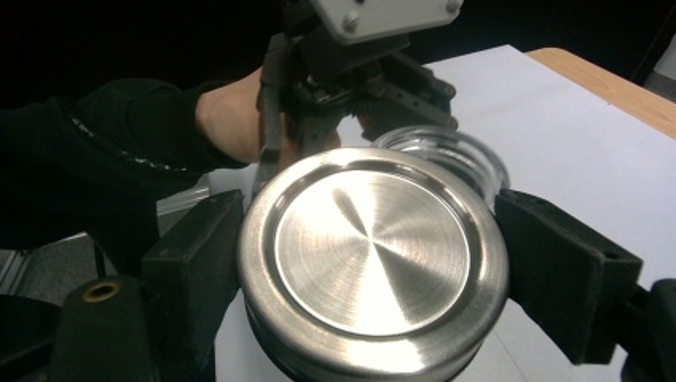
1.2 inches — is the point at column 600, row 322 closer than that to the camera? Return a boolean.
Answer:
false
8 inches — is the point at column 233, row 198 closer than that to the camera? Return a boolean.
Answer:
true
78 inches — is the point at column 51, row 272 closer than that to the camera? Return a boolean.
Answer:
true
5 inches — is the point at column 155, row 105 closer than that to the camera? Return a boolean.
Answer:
false
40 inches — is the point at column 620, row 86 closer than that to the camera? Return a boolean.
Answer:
true
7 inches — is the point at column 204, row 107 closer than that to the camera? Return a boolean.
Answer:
false
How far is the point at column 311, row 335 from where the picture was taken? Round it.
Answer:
Looks like 3 inches.
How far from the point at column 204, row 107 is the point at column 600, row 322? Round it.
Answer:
About 9 inches apart.
